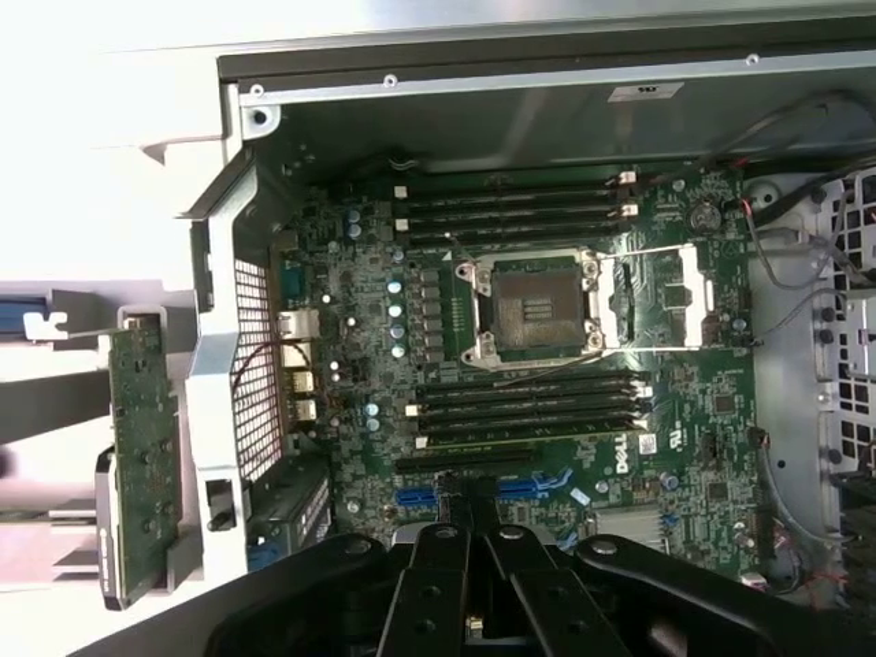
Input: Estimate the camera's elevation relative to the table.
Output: 367 mm.
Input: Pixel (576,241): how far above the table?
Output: 19 mm.
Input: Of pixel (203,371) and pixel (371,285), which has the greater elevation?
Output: Pixel (203,371).
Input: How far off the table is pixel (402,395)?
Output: 15 mm.
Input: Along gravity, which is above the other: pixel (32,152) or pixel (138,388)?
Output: Pixel (138,388).
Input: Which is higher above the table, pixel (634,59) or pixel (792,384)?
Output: Pixel (634,59).
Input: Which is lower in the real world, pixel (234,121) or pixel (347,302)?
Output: Pixel (347,302).
